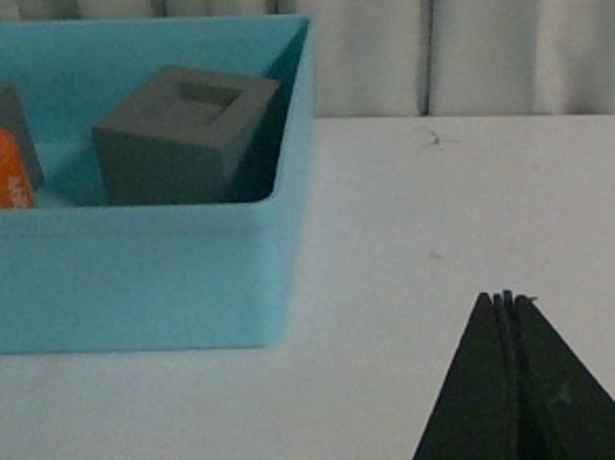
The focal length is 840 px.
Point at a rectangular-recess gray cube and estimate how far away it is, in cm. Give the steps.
Position in the image: (172, 147)
Edge pixels: (93, 135), (254, 135)
Apparent size = 254 - 93 = 161 px
Physical size: about 9.8 cm
Depth = focal length * physical size / apparent size = 840 * 9.8 / 161 = 51.1 cm
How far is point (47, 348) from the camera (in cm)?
45.5
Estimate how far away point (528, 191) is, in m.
0.595
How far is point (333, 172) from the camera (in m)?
0.616
